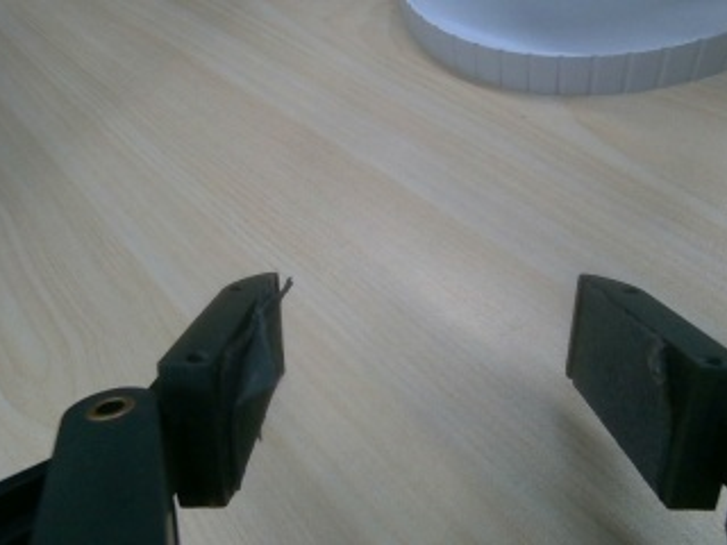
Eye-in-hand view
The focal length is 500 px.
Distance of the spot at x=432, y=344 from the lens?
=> 5 inches.
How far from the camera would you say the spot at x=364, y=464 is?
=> It's 5 inches away.
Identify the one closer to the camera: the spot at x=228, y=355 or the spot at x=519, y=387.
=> Pretty sure it's the spot at x=228, y=355.
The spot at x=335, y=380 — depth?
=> 6 inches or so.
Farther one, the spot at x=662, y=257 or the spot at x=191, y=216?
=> It would be the spot at x=191, y=216.
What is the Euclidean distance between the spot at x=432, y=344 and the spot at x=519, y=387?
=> ~1 inch
